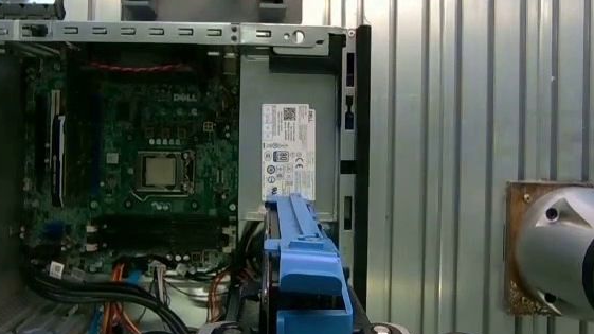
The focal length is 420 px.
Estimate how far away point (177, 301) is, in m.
0.471
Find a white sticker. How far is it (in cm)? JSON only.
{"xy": [288, 124], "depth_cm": 33.6}
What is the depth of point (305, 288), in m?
0.116
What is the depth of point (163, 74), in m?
0.369
